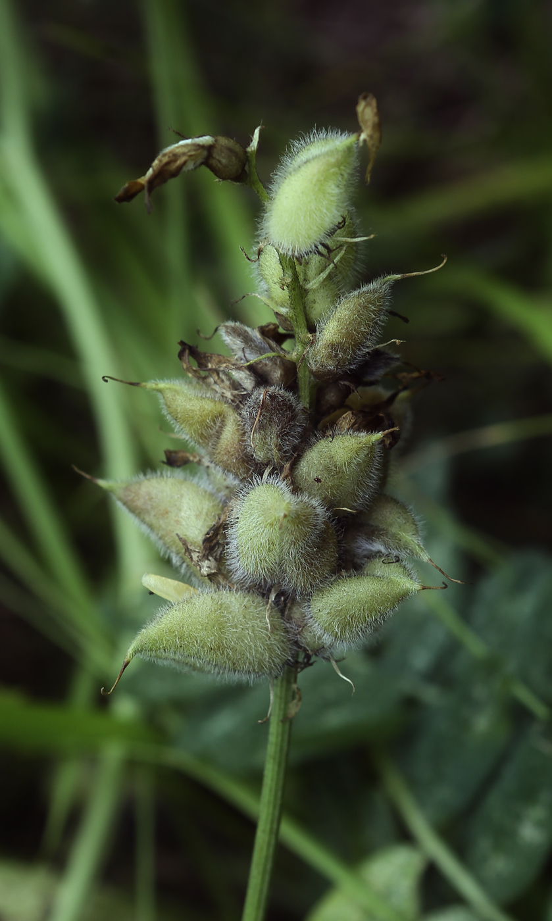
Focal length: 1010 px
The straight-line distance between the seed pod cluster @ (283, 449) and the green unripe pod @ (216, 637) is 1.7 cm.
The camera sees the point at (222, 552) at a depth of 8.9 cm.
The segment joining the point at (279, 378) and the point at (222, 552) has a length of 1.6 cm.
